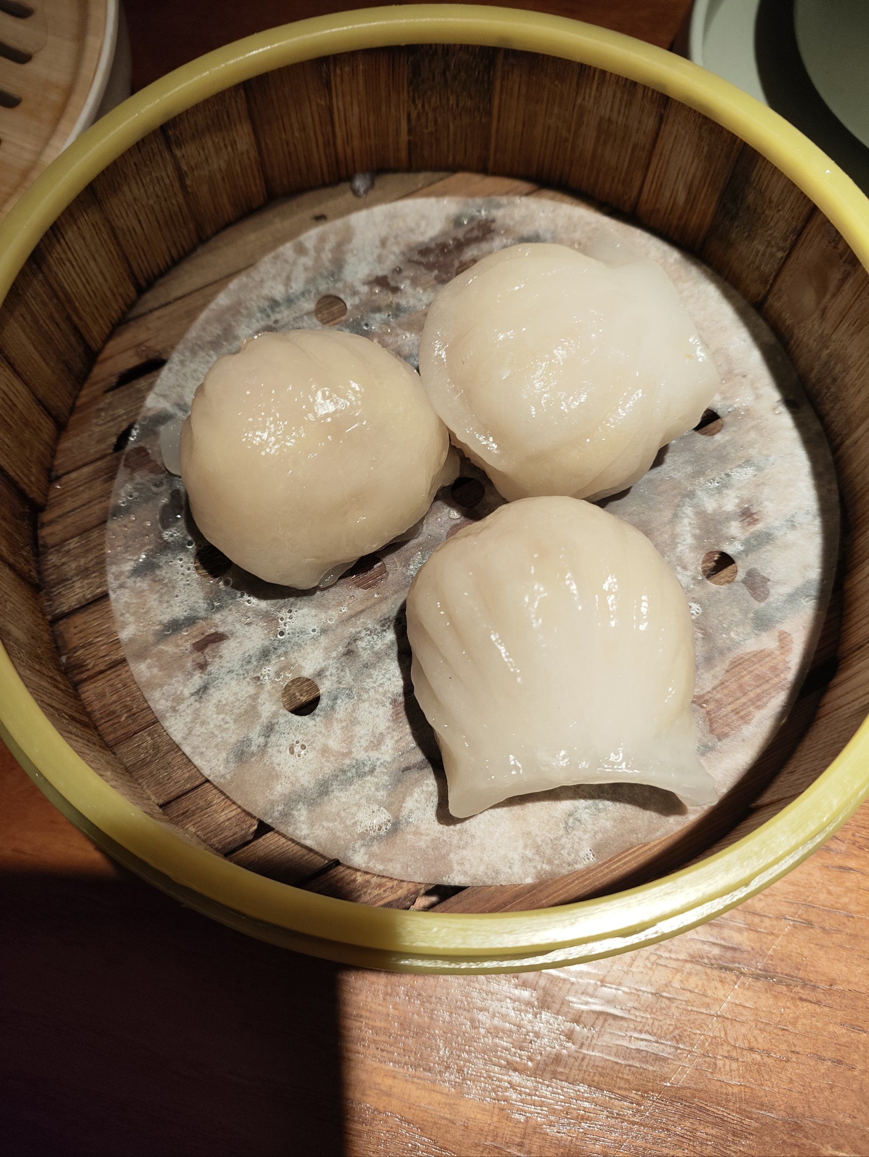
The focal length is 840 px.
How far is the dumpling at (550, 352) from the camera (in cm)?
16.2
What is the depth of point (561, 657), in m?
0.13
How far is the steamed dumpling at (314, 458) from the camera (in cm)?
15.3
